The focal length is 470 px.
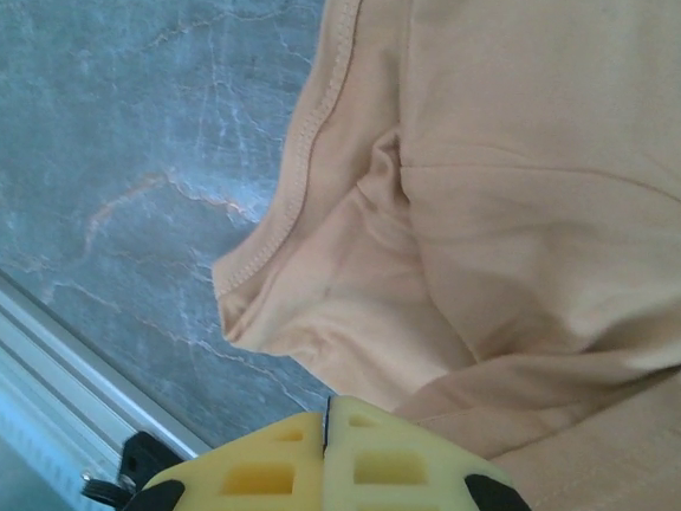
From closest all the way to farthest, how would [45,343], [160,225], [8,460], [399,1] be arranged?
[399,1], [160,225], [45,343], [8,460]

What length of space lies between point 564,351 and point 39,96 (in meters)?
0.264

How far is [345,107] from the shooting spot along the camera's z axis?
153 mm

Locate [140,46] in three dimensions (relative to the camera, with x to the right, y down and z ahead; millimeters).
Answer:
(-86, -90, 194)

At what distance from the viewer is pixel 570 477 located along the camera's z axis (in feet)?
0.393

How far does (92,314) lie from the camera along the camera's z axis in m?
0.257

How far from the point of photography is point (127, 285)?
23.6 cm

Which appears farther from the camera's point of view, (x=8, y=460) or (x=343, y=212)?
(x=8, y=460)

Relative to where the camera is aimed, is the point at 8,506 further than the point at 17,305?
Yes

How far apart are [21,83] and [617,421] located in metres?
0.299

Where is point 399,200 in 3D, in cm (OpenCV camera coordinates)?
(1.8, -1.7, 14.4)

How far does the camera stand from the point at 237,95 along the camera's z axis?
177 mm

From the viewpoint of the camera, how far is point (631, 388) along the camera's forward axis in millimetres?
127

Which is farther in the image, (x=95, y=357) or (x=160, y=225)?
(x=95, y=357)

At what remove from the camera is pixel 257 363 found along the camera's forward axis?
207mm

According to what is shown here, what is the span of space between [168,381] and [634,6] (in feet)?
0.791

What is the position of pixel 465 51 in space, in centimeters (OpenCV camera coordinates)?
(3.6, -5.9, 13.5)

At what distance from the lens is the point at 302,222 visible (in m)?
0.175

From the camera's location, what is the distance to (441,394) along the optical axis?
0.452 ft

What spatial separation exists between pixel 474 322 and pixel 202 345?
0.442 ft

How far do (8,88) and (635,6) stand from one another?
0.285 metres

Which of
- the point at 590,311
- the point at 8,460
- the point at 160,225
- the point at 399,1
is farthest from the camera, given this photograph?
the point at 8,460

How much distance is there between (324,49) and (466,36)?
0.046 meters
